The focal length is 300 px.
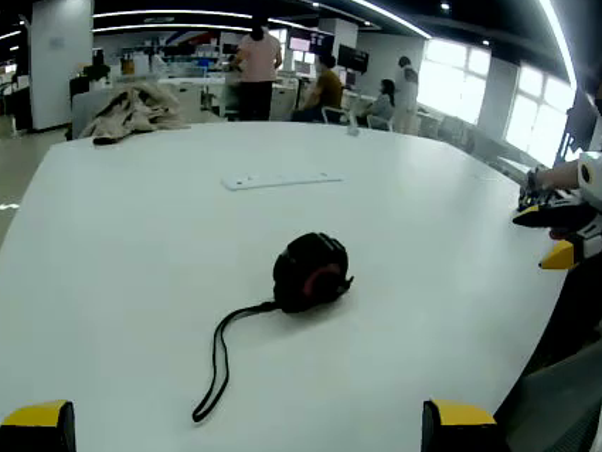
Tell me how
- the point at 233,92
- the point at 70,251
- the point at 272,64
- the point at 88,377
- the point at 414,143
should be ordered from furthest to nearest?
the point at 233,92
the point at 272,64
the point at 414,143
the point at 70,251
the point at 88,377

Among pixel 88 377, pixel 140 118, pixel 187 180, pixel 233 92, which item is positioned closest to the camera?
pixel 88 377

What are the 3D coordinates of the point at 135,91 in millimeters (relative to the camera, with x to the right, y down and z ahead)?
(-658, -581, 1023)

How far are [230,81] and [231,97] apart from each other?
0.687 feet

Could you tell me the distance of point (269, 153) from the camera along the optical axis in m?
0.83

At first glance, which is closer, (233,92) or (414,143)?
(414,143)

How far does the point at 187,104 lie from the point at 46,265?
9.927 ft

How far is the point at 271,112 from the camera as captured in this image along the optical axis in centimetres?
343.4

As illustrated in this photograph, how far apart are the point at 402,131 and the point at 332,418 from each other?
4.17 meters

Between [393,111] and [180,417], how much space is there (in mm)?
4069

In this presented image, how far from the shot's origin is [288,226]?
510 mm

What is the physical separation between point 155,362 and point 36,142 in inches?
200.15

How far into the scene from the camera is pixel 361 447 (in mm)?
213

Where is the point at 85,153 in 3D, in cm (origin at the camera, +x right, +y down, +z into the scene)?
(-60.8, -23.0, 69.2)

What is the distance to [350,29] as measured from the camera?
6.14m

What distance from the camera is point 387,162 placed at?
101.4 cm

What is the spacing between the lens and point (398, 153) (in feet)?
3.87

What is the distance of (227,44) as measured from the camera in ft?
18.17

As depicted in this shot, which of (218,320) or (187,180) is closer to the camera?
(218,320)

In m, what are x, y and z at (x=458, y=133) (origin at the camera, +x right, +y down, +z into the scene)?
(2.833, -1.693, 4.706)

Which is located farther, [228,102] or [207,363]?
[228,102]

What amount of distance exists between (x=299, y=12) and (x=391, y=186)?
7108 mm

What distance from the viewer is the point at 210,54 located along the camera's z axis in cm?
546.5
